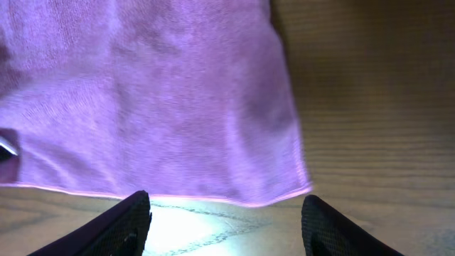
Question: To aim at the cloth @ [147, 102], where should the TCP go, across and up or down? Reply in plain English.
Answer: Needs 2.7 inches to the left and 0.3 inches up to point at the cloth.

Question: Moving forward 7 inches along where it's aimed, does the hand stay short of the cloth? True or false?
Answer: false

